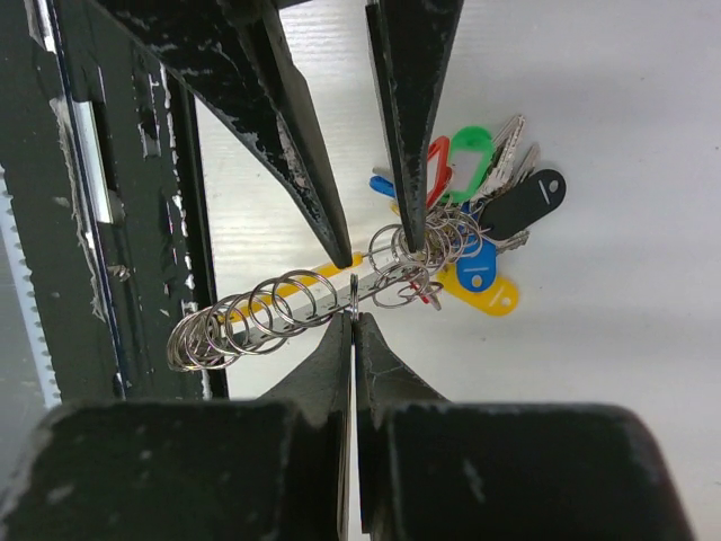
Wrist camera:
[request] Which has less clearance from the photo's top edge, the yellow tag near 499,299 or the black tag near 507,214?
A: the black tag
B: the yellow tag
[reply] A
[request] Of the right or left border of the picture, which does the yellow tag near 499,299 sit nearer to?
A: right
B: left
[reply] A
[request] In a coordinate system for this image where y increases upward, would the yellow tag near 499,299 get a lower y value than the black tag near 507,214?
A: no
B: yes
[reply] B
